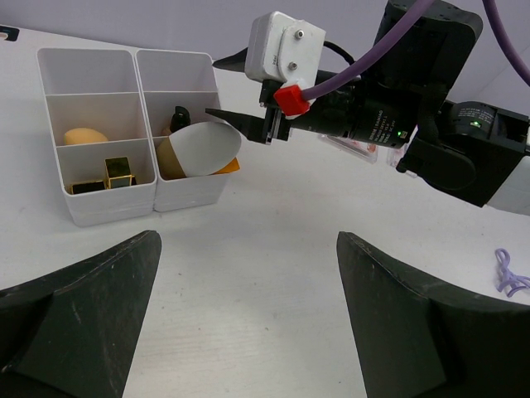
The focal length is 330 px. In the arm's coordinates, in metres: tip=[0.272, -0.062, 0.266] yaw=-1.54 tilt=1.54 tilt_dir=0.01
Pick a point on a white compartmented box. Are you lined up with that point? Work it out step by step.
White compartmented box: at (138, 103)
Going straight down, the gripper lands at: (176, 355)
Gap right in the image ≈ -0.096 m
Gap up in the image ≈ 0.243 m
Image right, in the arm's axes = (cos(yaw), sin(yaw)) = (cos(-1.54), sin(-1.54)) = (0.031, -1.000)
Image up, in the arm's axes = (-sin(yaw), cos(yaw)) = (1.000, 0.031)
Move = gap right × image right + gap up × image up = -0.096 × (0.031, -1.000) + 0.243 × (1.000, 0.031) = (0.240, 0.104) m
New position = tip + move = (0.272, -0.062) + (0.240, 0.104) = (0.512, 0.042) m
Distance to move = √(0.240² + 0.104²) = 0.262 m
Lined up (within 0.02 m)? 0.262 ≥ 0.02, so no
